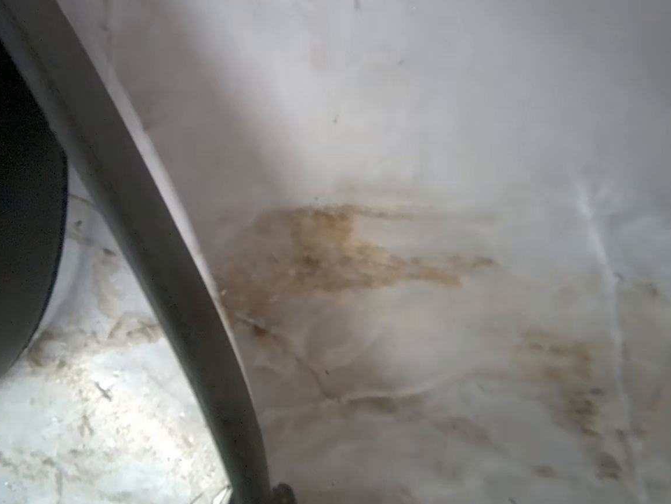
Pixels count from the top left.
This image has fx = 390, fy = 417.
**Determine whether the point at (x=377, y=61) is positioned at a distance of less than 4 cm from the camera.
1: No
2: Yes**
1

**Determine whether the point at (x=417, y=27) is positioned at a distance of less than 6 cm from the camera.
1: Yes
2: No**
2

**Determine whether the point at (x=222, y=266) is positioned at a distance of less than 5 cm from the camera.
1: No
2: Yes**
1

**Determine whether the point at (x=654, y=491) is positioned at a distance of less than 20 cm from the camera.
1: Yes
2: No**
1

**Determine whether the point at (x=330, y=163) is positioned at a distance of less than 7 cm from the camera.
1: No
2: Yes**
1

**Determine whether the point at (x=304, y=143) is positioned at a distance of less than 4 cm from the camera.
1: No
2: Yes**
1

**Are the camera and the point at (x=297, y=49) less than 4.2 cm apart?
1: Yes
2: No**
2

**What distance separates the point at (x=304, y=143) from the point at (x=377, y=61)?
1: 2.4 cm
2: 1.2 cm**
1

